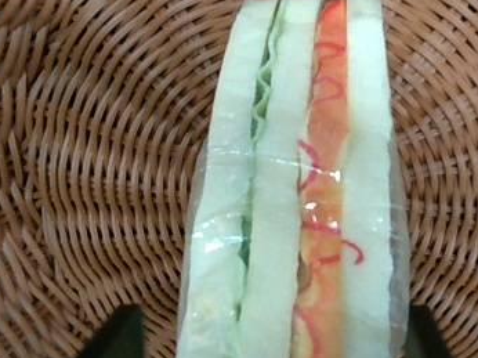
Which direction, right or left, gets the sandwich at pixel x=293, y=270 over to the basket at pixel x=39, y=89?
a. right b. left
b. left
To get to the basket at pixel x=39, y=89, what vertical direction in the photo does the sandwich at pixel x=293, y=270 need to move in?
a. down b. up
b. up
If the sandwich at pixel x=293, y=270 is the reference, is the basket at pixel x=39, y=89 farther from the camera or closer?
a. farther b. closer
a. farther
